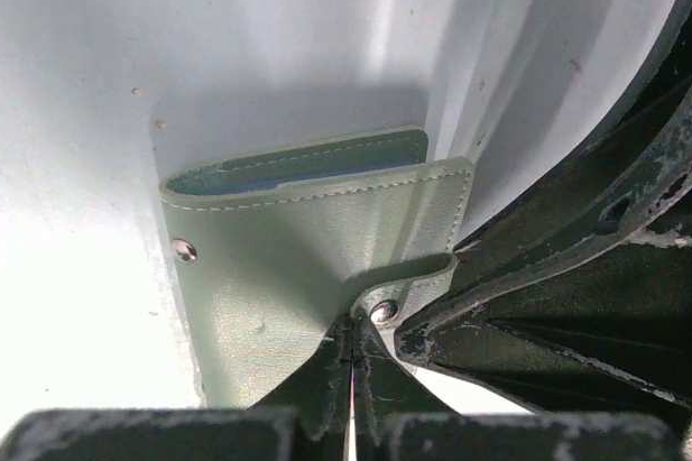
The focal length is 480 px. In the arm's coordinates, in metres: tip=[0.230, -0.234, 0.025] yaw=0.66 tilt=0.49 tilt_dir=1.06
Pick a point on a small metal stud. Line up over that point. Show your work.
Small metal stud: at (185, 250)
Spot straight below the gripper: (330, 295)
Error right in the image ≈ -0.041 m
Error up in the image ≈ 0.039 m
Image right, in the arm's axes = (cos(yaw), sin(yaw)) = (cos(0.66), sin(0.66)) = (0.790, 0.613)
Image up, in the arm's axes = (-sin(yaw), cos(yaw)) = (-0.613, 0.790)
Move = error right · image right + error up · image up = -0.041 · (0.790, 0.613) + 0.039 · (-0.613, 0.790) = (-0.056, 0.006) m
New position = tip + move = (0.230, -0.234) + (-0.056, 0.006) = (0.174, -0.228) m
Length of the move = √((-0.056)² + 0.006²) = 0.056 m
Lined up already (within 0.02 m)? 0.056 ≥ 0.02, so no
